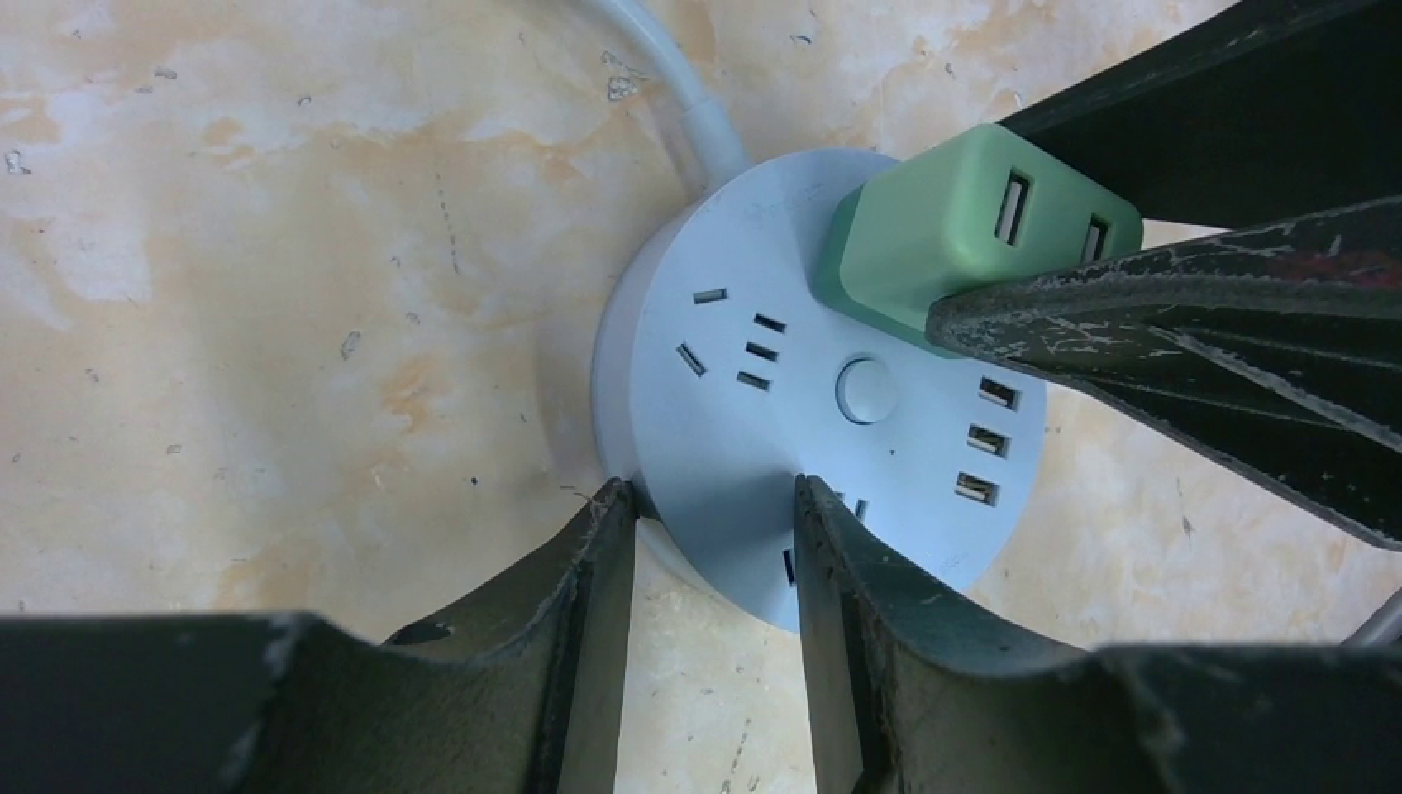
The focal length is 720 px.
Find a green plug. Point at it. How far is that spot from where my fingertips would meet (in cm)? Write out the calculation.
Where the fingertips would meet: at (712, 490), depth: about 14.9 cm
Green plug: at (981, 215), depth: about 11.2 cm
Ahead = object depth - fingertip depth = 11.2 - 14.9 = -3.7 cm
Right of the fingertips: about 4.2 cm
Down from the fingertips: about -4.8 cm
Straight-line distance = sqrt(ahead^2 + right^2 + down^2) = sqrt((-3.7)^2 + 4.2^2 + (-4.8)^2) = 7.4 cm
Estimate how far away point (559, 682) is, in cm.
7.0
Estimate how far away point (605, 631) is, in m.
0.10
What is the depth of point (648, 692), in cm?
16.4
